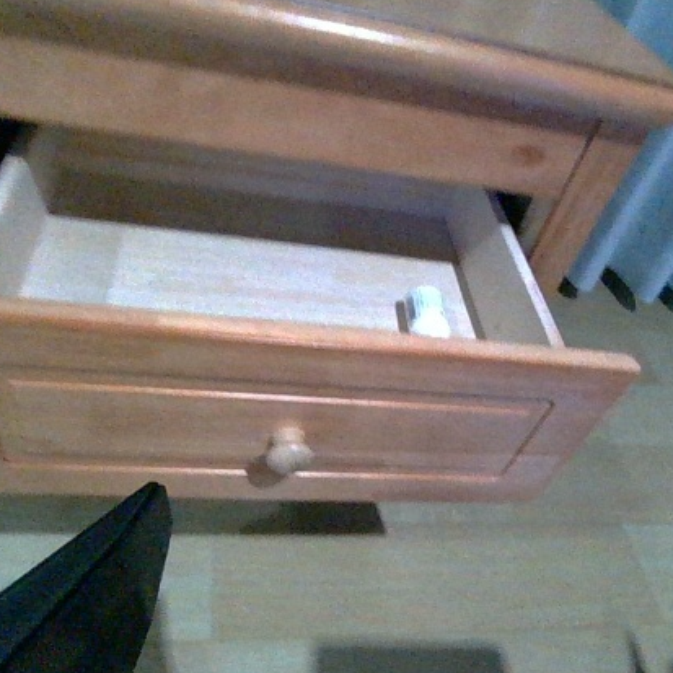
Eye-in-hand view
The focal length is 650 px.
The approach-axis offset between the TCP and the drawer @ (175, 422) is 17.6cm.
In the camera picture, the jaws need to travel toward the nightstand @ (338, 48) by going up.
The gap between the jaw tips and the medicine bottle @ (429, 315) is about 35.2cm.
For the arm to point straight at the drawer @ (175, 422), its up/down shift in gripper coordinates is 10.3cm down.
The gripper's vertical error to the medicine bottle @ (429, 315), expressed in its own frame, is 11.9cm down.
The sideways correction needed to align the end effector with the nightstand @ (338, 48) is 2.4cm to the left.
